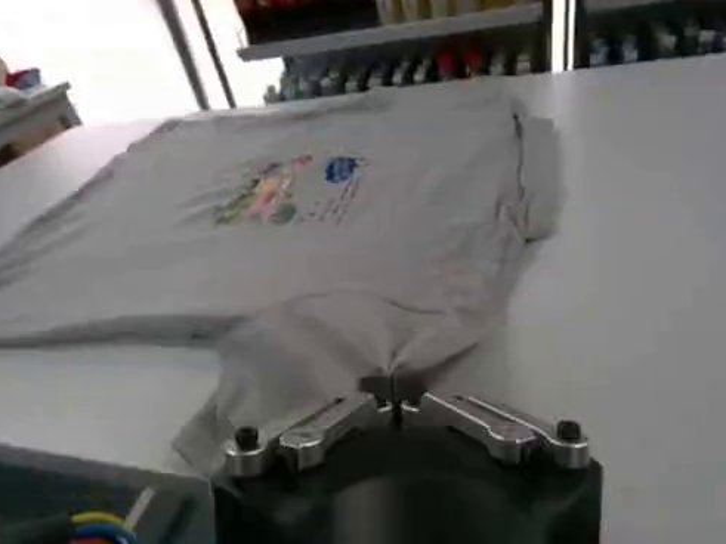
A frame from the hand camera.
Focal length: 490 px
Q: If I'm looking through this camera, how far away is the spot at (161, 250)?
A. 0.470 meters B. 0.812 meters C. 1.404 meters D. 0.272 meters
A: A
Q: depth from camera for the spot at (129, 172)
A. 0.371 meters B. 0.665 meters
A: B
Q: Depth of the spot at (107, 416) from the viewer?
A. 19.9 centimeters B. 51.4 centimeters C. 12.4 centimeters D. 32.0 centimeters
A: D
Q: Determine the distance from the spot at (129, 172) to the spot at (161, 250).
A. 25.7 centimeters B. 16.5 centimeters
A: A
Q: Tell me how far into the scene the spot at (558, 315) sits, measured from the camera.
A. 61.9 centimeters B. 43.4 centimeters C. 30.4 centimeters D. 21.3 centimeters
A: C
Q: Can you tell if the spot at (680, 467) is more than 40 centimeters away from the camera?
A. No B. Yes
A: A
